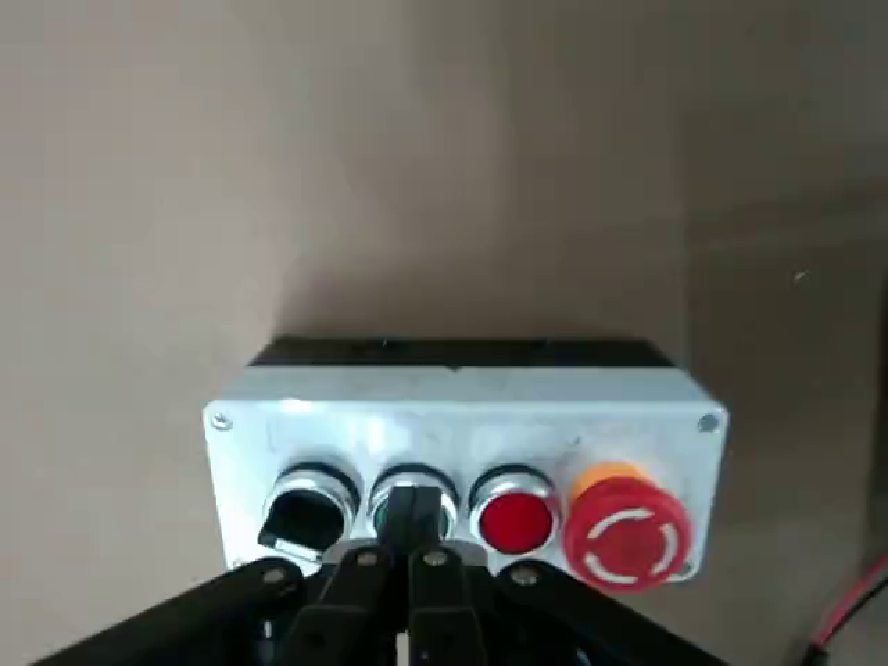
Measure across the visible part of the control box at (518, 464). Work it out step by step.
Real size ~ 16.8 cm
Endpoints: (211, 463), (719, 465)
Apparent size = sqrt((719 - 211)**2 + (465 - 463)**2) = 508 px
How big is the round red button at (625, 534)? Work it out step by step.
Real size ~ 3.7 cm
Endpoints: (565, 534), (690, 534)
Apparent size = 690 - 565 = 125 px
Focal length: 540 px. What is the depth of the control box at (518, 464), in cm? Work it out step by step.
Distance from the camera = focal length * real size / apparent size = 540 * 16.8 / 508 = 17.9 cm
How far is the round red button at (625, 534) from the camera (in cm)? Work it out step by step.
Distance from the camera = focal length * real size / apparent size = 540 * 3.7 / 125 = 16.0 cm
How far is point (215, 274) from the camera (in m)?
0.224
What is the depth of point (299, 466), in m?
0.175
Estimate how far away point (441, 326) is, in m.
0.231
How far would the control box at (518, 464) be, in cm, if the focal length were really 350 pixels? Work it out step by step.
Distance from the camera = focal length * real size / apparent size = 350 * 16.8 / 508 = 11.6 cm
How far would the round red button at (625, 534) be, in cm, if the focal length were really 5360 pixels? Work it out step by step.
Distance from the camera = focal length * real size / apparent size = 5360 * 3.7 / 125 = 158.7 cm
